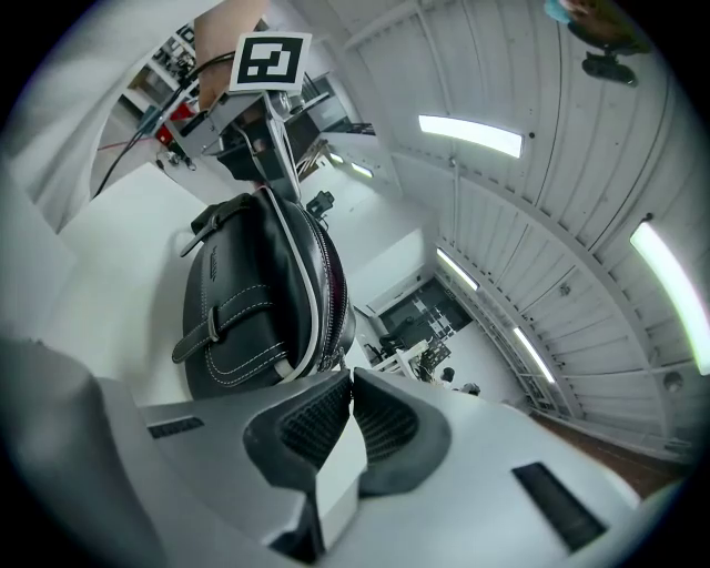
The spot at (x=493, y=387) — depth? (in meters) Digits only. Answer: 2.97
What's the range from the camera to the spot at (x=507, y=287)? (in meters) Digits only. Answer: 2.41
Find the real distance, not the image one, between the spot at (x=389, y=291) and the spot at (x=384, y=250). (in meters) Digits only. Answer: 1.61
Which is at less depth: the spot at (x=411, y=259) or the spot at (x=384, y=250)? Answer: spot at (x=384, y=250)
